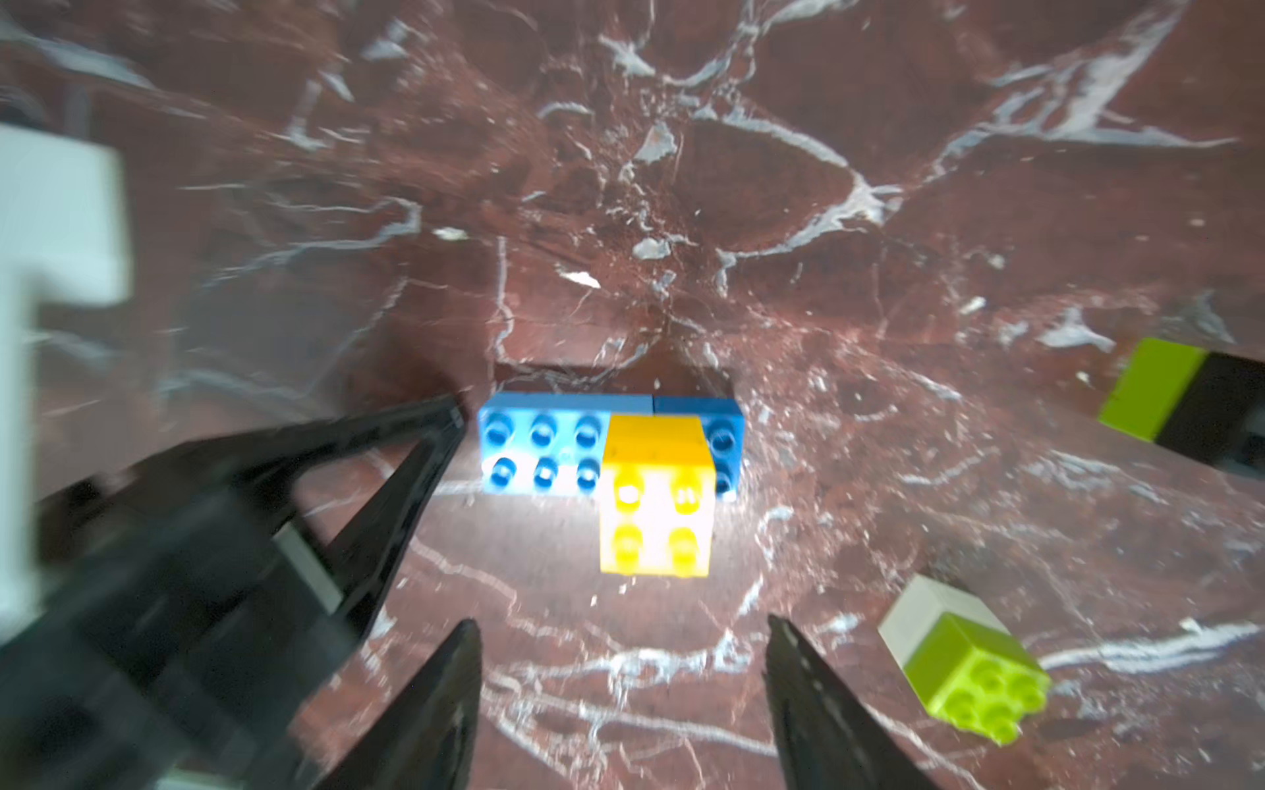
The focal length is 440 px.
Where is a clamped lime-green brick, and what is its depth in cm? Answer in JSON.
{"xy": [972, 673], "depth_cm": 16.2}
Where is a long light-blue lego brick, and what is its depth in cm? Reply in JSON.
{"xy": [542, 434], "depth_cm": 16.1}
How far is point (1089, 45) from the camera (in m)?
0.137
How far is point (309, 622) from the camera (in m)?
0.118
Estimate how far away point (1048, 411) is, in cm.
17.1
